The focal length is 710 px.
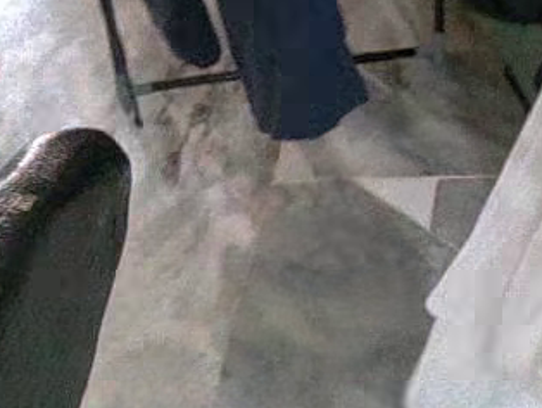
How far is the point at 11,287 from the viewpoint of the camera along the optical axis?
2.72 inches

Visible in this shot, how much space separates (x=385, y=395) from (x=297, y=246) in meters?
0.232

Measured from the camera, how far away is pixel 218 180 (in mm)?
1061

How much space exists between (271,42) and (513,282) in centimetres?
24.9

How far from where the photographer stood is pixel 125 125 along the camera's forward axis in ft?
3.725

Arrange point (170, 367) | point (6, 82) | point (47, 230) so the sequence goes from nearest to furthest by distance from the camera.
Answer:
point (47, 230)
point (170, 367)
point (6, 82)

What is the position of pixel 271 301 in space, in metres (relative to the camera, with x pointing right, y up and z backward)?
(0.003, -0.124, -0.934)

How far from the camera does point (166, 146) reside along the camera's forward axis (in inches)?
43.52

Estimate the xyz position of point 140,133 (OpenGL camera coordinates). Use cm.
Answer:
(-20.3, 11.2, -112.1)

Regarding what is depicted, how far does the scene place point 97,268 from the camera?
3.69 inches

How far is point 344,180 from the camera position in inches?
42.18

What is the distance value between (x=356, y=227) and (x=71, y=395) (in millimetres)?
937

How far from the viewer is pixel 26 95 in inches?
46.34

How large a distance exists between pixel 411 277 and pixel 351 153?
23.9cm

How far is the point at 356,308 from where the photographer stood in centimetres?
93.0

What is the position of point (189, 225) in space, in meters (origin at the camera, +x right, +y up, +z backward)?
(-0.113, -0.028, -1.010)

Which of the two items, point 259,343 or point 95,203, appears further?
point 259,343

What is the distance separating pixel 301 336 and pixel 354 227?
18.8 cm

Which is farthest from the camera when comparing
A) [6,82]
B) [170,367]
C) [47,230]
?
[6,82]

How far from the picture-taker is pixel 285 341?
901 mm

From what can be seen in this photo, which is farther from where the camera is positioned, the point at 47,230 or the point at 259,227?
the point at 259,227

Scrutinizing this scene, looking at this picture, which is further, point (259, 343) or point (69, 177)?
point (259, 343)
